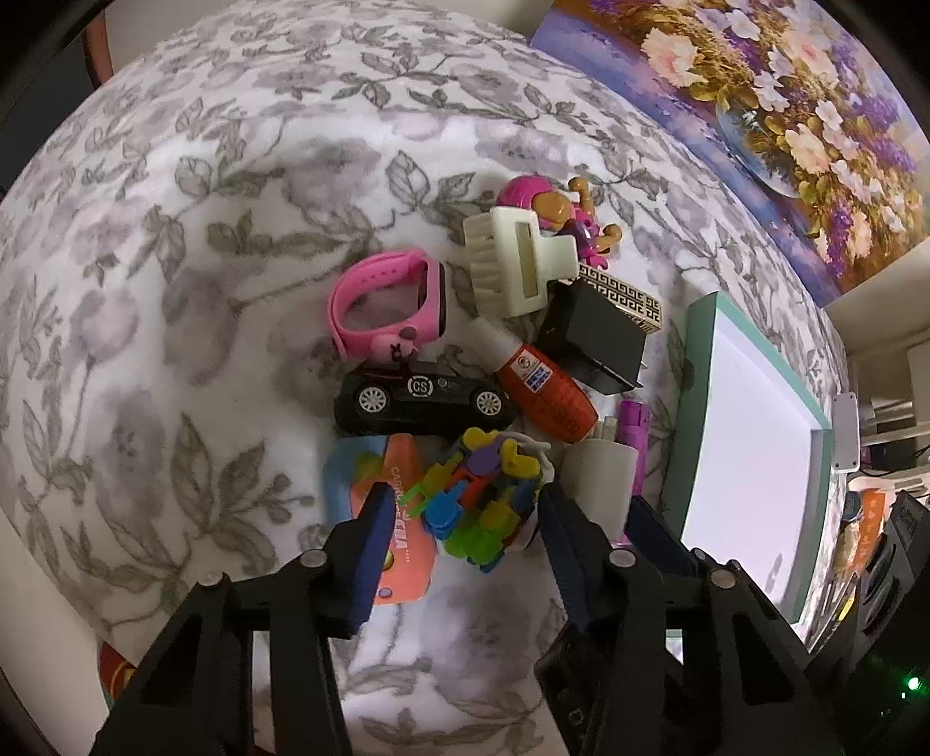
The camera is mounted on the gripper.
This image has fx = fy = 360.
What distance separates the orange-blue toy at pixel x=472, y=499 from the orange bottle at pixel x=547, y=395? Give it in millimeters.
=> 67mm
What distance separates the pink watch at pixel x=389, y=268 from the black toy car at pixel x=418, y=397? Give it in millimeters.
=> 68mm
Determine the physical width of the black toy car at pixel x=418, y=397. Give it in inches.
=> 1.1in
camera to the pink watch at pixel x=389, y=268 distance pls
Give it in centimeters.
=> 15.7cm
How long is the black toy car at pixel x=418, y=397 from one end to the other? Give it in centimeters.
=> 6.7cm
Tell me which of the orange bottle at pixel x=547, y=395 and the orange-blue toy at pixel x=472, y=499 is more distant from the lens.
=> the orange bottle
